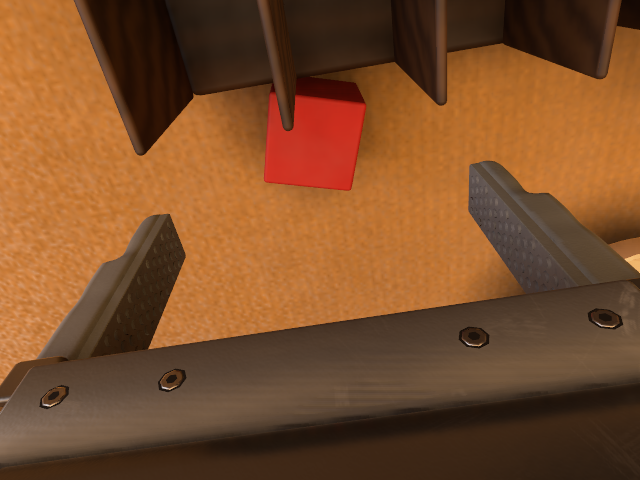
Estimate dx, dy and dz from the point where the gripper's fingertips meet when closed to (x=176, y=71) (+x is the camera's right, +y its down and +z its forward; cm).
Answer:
(-6.9, -6.9, 4.2)

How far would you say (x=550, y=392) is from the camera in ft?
0.20

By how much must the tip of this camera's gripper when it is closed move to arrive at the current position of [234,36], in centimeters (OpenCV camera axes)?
(-4.3, -9.0, 5.1)

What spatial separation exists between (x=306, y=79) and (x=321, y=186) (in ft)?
0.21

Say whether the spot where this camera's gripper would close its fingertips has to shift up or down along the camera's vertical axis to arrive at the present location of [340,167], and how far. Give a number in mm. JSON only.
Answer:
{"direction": "up", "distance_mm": 29}

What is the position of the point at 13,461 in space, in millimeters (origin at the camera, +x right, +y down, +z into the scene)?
(-46, 34, 65)

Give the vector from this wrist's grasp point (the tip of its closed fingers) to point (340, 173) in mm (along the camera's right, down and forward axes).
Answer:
(11, -26, 75)

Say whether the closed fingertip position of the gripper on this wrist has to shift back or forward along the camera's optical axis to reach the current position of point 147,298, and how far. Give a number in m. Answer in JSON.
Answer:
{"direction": "back", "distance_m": 0.030}

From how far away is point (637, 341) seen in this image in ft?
0.21

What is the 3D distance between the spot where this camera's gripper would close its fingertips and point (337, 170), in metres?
0.08

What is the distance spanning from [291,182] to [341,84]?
0.215 ft

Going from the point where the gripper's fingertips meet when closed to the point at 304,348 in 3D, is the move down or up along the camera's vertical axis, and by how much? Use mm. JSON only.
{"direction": "down", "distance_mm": 29}

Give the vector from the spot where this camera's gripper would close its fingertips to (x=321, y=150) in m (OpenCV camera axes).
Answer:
(0.001, -0.037, 0.068)

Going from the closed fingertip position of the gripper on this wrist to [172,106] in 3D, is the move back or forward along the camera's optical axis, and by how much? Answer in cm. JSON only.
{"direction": "forward", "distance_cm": 2.9}

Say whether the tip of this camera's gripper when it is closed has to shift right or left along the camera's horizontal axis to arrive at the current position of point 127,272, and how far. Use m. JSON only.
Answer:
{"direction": "left", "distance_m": 0.058}

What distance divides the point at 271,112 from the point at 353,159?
50mm

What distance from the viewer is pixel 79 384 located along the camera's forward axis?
0.246ft

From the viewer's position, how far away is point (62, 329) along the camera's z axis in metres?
0.11

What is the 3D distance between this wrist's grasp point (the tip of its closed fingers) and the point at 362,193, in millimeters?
143

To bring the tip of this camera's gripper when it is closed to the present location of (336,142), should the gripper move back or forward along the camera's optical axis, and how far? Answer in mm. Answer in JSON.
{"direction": "forward", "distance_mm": 66}
